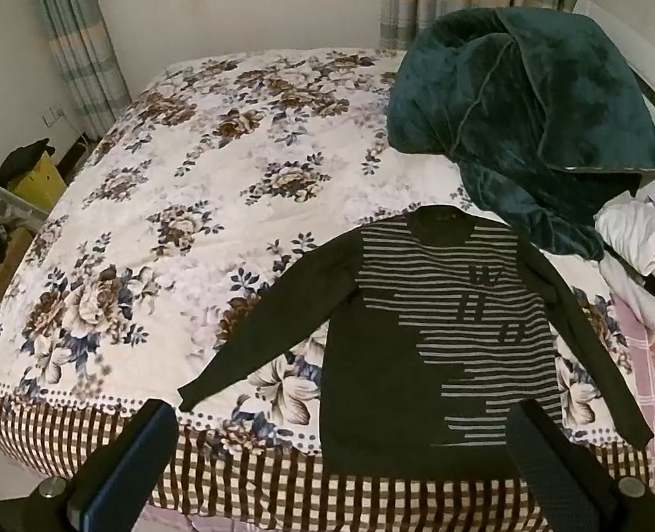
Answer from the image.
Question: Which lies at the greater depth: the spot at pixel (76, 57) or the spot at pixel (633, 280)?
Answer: The spot at pixel (76, 57).

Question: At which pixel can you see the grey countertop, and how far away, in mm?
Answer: Not visible.

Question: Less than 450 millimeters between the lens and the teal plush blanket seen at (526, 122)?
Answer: No.

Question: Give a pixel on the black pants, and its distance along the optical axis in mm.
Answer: Not in view.

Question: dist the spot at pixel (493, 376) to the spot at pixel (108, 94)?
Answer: Roughly 2288 millimeters.

